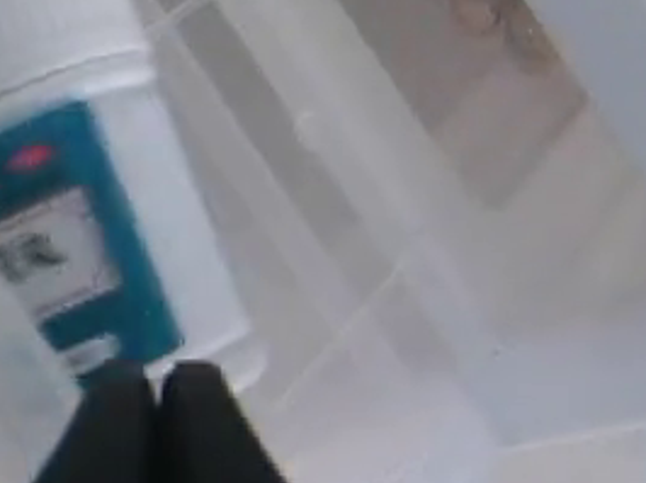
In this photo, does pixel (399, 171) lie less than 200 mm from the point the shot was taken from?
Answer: no
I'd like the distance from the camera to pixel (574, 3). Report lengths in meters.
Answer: approximately 0.186 m
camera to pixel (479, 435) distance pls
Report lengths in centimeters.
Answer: approximately 27.4 cm
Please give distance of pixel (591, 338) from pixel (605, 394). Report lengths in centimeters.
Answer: approximately 1.2 cm
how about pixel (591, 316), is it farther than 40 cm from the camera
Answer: no
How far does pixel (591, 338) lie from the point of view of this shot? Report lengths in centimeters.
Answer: approximately 24.5 cm
